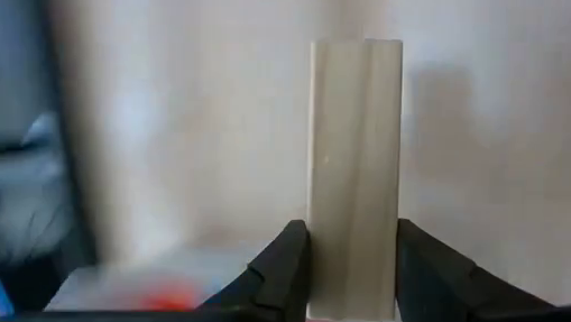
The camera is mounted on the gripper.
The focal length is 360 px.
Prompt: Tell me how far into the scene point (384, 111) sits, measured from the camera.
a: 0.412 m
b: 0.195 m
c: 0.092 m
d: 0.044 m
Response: c

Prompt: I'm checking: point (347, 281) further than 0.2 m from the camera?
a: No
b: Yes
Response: a

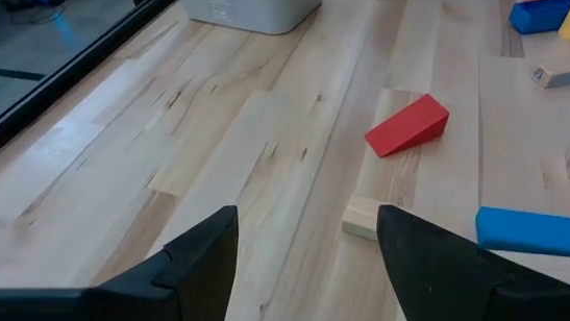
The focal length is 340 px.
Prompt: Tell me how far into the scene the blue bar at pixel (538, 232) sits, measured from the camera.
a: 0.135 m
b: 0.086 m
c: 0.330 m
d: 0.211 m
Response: d

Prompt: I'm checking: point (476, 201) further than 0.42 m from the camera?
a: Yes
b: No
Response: b

